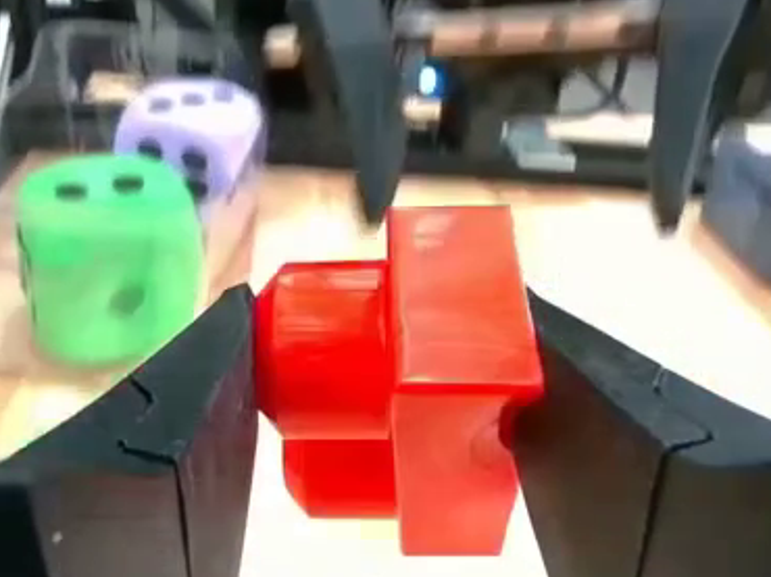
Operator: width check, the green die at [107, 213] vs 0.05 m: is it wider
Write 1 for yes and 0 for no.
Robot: 1
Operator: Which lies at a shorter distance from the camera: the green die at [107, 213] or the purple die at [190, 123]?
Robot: The green die
